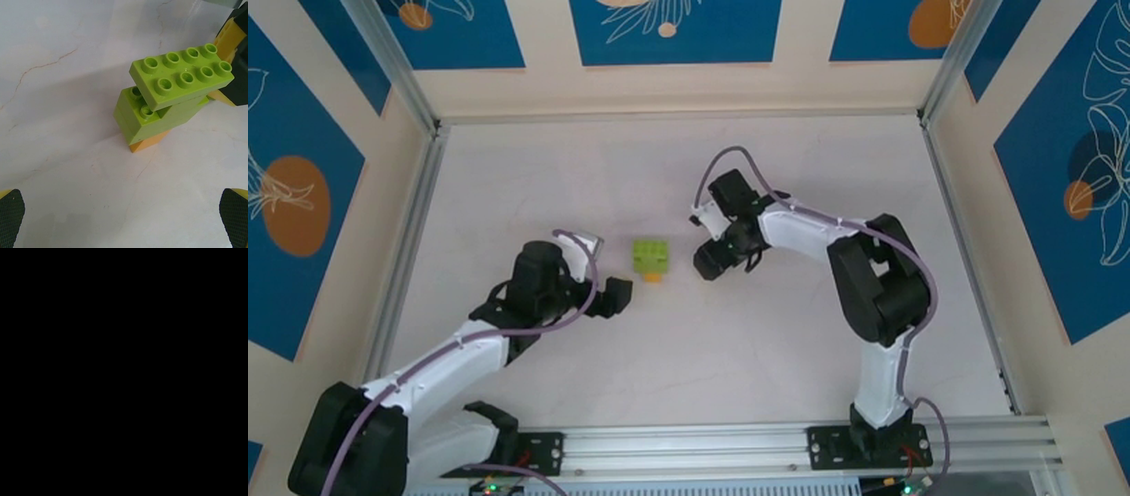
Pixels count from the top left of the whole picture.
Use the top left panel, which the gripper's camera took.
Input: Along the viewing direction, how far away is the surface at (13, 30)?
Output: Around 0.243 meters.
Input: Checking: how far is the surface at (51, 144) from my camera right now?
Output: Around 0.192 meters.
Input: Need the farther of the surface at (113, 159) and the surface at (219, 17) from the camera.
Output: The more distant is the surface at (219, 17).
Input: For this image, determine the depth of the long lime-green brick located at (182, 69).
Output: Estimated at 0.127 meters.
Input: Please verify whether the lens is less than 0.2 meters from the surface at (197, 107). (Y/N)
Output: Y.
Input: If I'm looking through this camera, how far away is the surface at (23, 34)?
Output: Roughly 0.244 meters.
